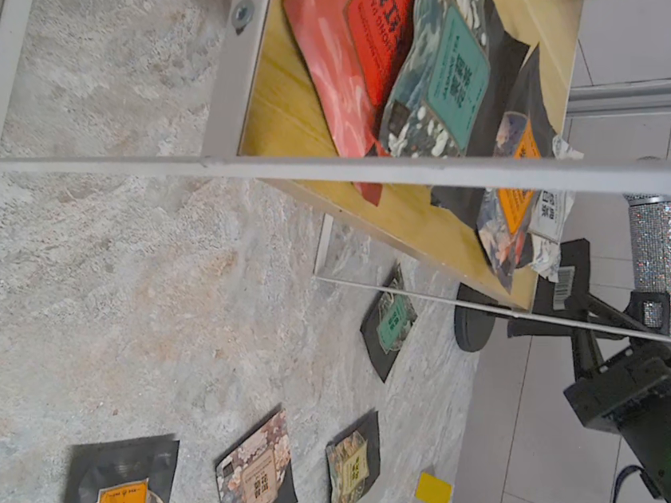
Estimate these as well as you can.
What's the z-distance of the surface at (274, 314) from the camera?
About 41.0 cm
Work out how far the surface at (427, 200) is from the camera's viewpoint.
About 22.5 cm
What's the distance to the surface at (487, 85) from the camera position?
About 23.4 cm
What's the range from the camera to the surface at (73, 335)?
About 26.5 cm
